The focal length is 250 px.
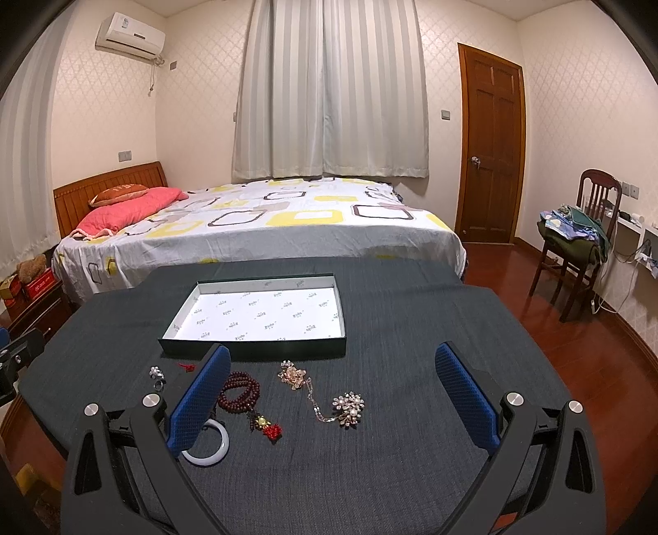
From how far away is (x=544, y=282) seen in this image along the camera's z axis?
1.589 m

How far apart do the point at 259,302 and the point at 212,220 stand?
0.618 meters

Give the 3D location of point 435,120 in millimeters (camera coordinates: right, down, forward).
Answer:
(910, -1372, 1786)

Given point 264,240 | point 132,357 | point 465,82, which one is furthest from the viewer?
point 465,82

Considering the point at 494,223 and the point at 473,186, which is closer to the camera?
the point at 473,186

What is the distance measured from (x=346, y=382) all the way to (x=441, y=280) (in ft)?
1.321

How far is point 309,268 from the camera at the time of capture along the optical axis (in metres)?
0.697

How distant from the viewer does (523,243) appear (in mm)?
2192

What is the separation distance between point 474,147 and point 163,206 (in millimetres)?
2643

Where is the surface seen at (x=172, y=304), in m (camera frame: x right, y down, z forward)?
(-0.384, 0.070, 0.512)

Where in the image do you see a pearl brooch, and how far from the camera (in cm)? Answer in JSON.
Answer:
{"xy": [350, 408], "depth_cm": 28.4}

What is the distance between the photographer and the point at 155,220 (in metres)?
1.066

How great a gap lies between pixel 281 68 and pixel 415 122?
121.8 centimetres

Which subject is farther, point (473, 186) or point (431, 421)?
point (473, 186)

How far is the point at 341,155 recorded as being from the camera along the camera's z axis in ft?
6.212

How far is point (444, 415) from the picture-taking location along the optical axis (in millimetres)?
271

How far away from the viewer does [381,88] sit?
1616 millimetres

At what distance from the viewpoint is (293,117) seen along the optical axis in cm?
174.9
